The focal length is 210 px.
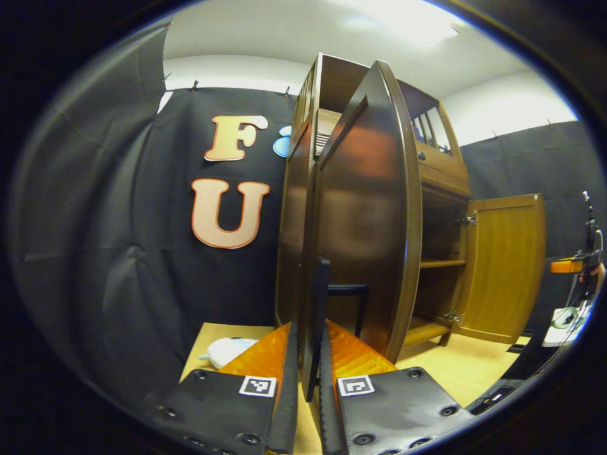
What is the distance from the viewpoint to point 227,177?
0.800 meters

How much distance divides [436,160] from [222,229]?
0.831 meters

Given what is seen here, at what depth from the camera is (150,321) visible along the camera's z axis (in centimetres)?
59.2

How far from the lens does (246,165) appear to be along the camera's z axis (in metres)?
0.821

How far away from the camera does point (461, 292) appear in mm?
497

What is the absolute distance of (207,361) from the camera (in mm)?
390

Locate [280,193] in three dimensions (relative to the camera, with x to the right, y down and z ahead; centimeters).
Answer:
(-9.8, -16.3, 84.1)

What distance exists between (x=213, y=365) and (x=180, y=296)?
1.710ft

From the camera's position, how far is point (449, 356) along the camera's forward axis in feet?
1.307

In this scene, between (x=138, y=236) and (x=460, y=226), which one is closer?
(x=460, y=226)

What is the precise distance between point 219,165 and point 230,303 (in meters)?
0.688

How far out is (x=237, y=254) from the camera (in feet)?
2.630

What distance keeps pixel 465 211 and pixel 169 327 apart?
1330mm

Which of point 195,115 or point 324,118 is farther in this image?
point 195,115

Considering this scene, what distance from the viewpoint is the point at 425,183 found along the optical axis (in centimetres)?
46.8

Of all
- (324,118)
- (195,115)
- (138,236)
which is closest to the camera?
(324,118)

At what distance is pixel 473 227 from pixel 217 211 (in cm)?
95.6

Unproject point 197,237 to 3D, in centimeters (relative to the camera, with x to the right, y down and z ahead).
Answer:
(-44.5, 4.5, 76.7)

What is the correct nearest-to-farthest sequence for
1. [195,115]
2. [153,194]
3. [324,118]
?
[324,118] < [153,194] < [195,115]

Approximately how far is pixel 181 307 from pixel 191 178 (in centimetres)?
68.2

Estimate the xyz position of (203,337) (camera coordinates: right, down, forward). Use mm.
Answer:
(-347, 430, 541)

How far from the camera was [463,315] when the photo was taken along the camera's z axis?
0.454 meters

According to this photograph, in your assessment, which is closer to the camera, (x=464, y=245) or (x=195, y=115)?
(x=464, y=245)
